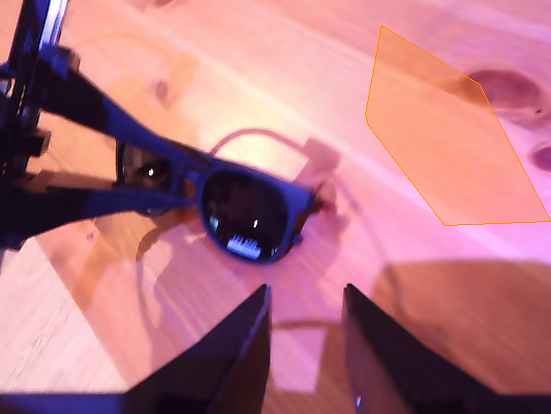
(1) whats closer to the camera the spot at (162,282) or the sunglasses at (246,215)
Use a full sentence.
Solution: Measured from the camera, the closer of the spot at (162,282) and the sunglasses at (246,215) is the sunglasses at (246,215).
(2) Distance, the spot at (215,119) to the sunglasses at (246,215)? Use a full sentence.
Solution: The segment joining the spot at (215,119) and the sunglasses at (246,215) has a length of 9.0 cm.
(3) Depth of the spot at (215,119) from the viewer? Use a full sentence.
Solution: The photo places the spot at (215,119) at a depth of 29.6 cm.
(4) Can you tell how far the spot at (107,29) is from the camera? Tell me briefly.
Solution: The spot at (107,29) sits 38.8 cm from the camera.
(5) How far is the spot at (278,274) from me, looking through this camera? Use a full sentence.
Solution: From the viewpoint of this photo, the spot at (278,274) is 23.9 cm away.
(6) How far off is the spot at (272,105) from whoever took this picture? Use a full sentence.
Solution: The estimated depth of the spot at (272,105) from the camera is 27.6 cm.
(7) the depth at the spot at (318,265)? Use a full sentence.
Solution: The spot at (318,265) has a depth from the camera of 22.9 cm.
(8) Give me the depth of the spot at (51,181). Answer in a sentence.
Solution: The distance between the camera and the spot at (51,181) comes out to 22.9 cm.
